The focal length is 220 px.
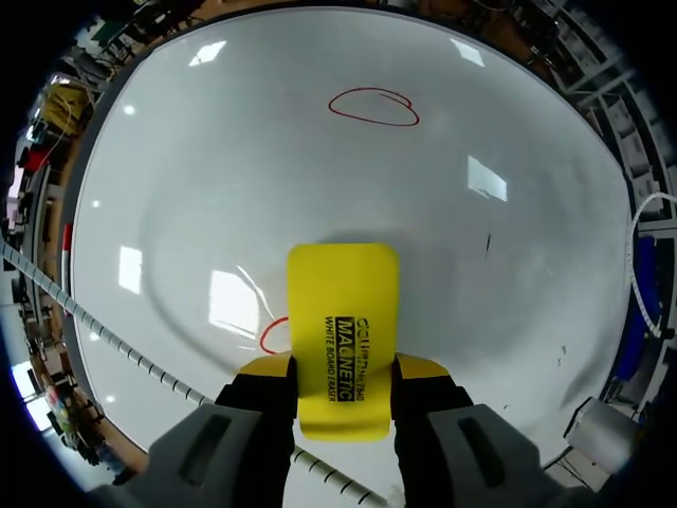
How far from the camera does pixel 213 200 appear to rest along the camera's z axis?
120mm

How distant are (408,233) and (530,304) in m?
0.11

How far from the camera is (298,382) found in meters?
0.09

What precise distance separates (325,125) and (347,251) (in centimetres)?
8.6

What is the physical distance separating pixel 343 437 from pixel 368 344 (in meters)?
0.06

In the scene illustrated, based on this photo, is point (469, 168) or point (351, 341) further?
point (469, 168)

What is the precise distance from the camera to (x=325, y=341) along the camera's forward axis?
8.9 centimetres

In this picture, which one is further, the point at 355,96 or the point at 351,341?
the point at 355,96

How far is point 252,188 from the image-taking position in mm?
121

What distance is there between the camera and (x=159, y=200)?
0.394 ft

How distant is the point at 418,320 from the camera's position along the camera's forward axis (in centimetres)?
12.1

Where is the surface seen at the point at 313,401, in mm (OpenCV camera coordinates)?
(-14, 67, 89)

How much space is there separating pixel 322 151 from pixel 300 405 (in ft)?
0.45

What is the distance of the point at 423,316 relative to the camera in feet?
0.40

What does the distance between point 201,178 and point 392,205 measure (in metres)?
0.12

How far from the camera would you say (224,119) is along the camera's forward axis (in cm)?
12.0

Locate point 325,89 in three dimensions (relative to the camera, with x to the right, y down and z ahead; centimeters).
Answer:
(-1.3, -11.6, 12.1)

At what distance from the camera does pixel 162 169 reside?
12.0 cm

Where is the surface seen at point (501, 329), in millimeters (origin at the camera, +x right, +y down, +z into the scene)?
(110, 49, 121)

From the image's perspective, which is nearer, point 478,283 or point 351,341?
point 351,341

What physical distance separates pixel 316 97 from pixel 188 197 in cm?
10.9
